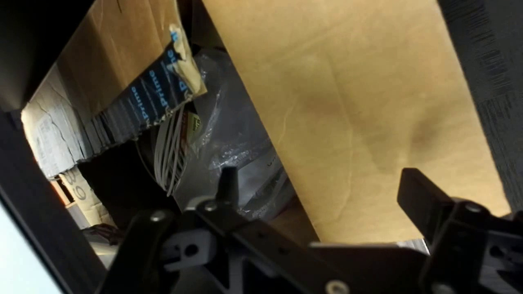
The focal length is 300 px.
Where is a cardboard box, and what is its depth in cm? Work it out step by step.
Position in the image: (347, 64)
Edge pixels: (270, 137), (460, 69)
Size in the image = √((460 - 270)² + (137 - 69)²) = 202 px
True size ≈ 11.0 cm
Depth = focal length × true size / size in the image = 300 × 11.0 / 202 = 16.3 cm
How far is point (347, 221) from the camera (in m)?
0.201
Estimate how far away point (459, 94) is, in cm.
14.9
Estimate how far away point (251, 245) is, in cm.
8.7
